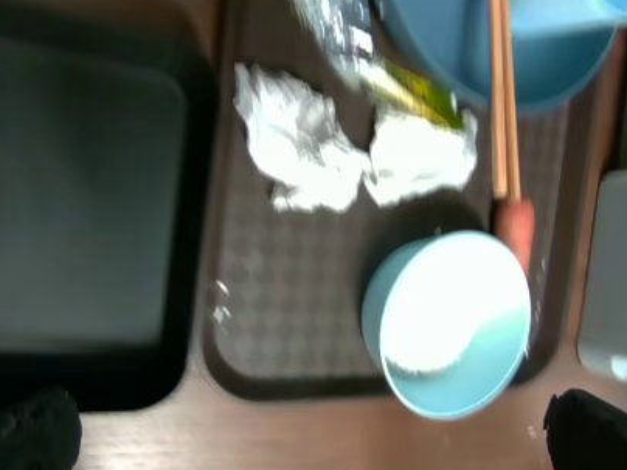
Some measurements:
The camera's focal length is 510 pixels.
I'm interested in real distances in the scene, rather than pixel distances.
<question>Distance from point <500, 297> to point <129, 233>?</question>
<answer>Point <129, 233> and point <500, 297> sit about 251 millimetres from each other.</answer>
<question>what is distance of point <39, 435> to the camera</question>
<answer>From where the picture was taken, point <39, 435> is about 81 millimetres away.</answer>
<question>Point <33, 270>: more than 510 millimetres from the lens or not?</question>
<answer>no</answer>
